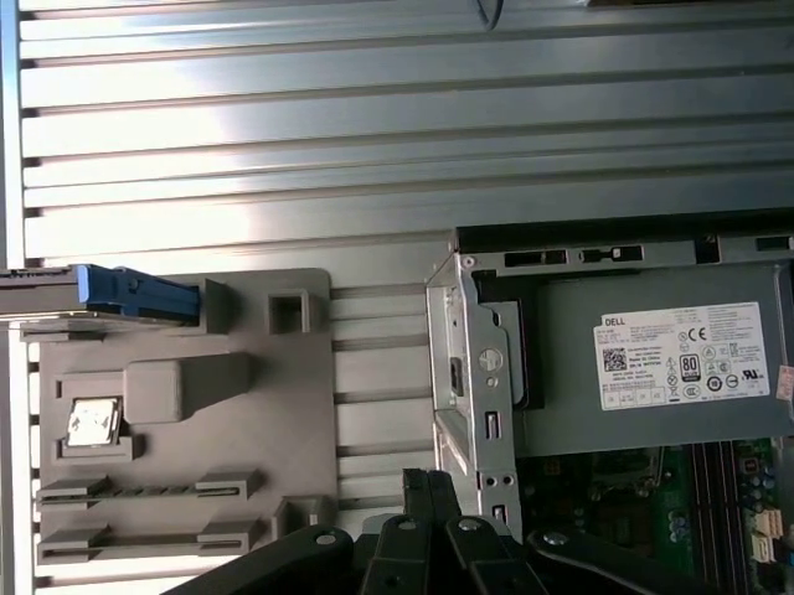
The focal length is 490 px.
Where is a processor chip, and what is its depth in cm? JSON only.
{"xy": [94, 420], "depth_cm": 35.2}
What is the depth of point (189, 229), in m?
0.378
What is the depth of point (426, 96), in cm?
38.7
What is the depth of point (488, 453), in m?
0.200
